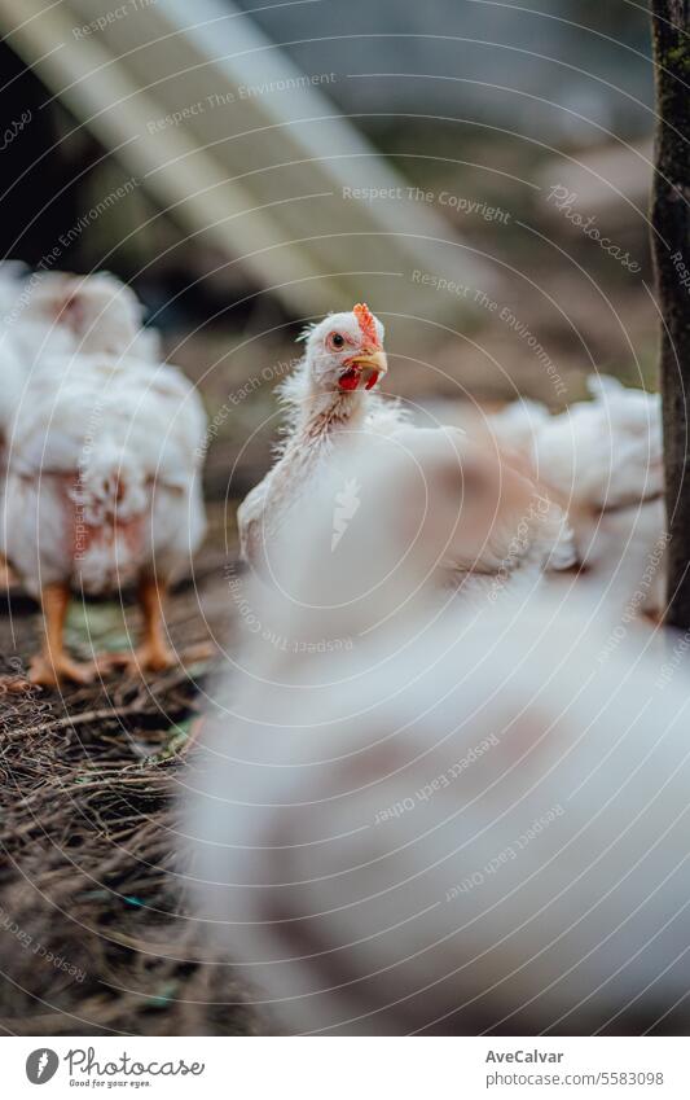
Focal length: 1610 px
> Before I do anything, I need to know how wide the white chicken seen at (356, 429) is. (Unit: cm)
21
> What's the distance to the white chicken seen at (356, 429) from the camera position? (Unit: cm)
122
